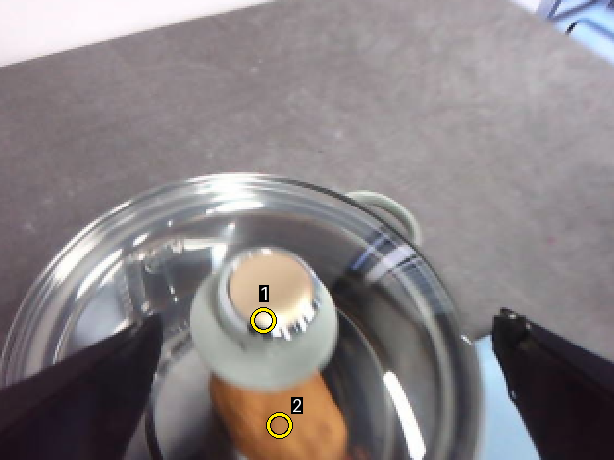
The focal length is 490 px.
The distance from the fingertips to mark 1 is 92 millimetres.
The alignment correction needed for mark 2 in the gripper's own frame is 28 millimetres left and 129 millimetres down.
